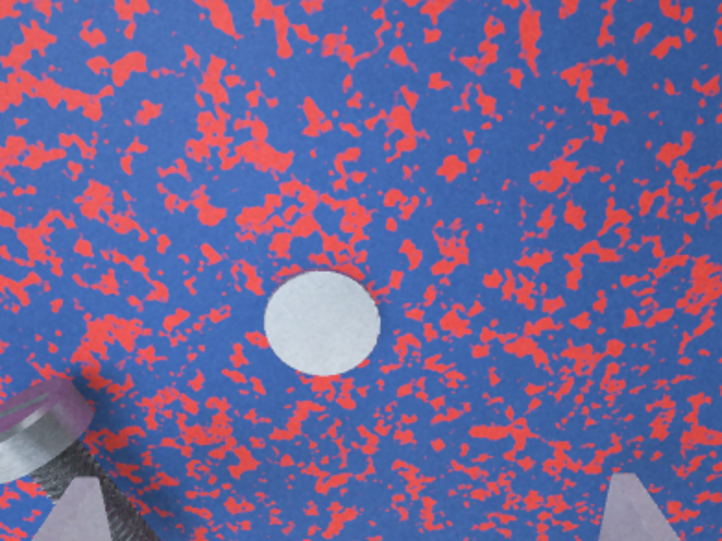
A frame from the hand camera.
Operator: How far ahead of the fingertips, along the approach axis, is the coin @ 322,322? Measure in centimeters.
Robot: Around 1.7 centimeters to go.
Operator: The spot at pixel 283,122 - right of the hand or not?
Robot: no
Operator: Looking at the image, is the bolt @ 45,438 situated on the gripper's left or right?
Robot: The bolt @ 45,438? left.
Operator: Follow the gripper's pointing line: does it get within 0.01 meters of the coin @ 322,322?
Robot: no
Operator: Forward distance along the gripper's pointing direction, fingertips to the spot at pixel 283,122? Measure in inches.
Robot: Approx. 0.7 inches.
